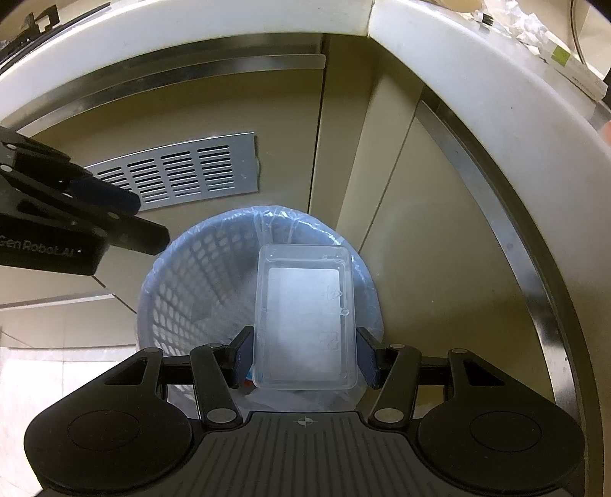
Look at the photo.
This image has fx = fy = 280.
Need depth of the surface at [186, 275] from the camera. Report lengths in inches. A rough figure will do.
Depth: 13 in.

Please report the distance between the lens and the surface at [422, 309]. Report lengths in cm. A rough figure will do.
About 19 cm.

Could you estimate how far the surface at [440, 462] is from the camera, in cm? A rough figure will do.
Roughly 4 cm from the viewpoint.

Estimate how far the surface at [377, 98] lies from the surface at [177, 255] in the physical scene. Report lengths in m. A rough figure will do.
Somewhere around 0.26 m.

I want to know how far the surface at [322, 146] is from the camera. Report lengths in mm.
The depth is 263 mm.

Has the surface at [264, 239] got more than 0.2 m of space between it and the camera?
Yes

